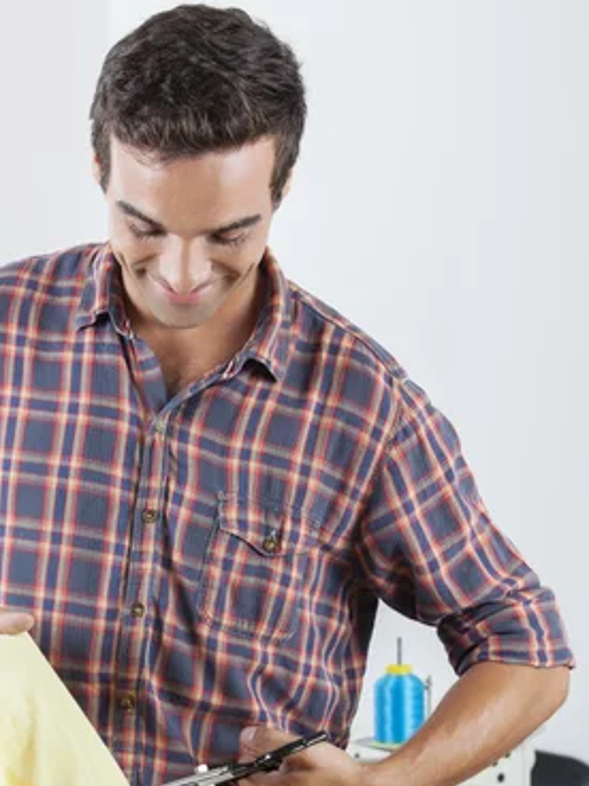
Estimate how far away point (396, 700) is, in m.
3.115
